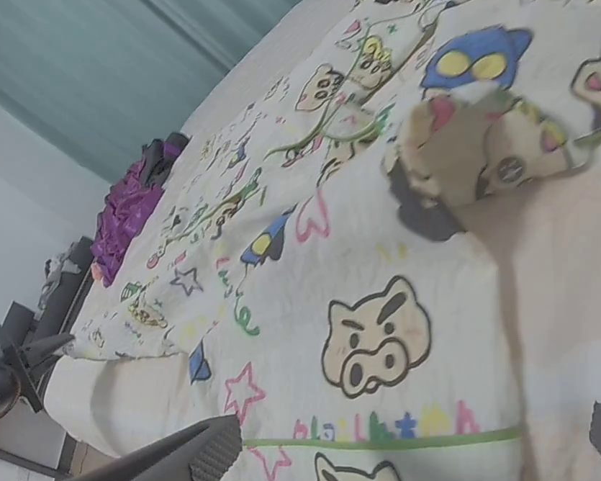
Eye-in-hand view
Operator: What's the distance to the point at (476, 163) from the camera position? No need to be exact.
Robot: Looking through the camera, the point at (476, 163) is about 0.11m away.
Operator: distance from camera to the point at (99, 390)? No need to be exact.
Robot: The distance from the camera to the point at (99, 390) is 0.45m.
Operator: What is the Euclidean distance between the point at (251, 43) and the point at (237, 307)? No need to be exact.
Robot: The distance separating the point at (251, 43) and the point at (237, 307) is roughly 1.85m.
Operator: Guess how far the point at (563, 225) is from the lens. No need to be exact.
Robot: Seen from the camera, the point at (563, 225) lies at a depth of 0.10m.
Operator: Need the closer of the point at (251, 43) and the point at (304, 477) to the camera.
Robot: Between the point at (304, 477) and the point at (251, 43), the nearer to the camera turns out to be the point at (304, 477).
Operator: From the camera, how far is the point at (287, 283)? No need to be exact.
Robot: The z-distance from the camera to the point at (287, 283) is 0.16m.
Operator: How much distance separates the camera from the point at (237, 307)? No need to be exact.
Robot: The depth of the point at (237, 307) is 0.19m.
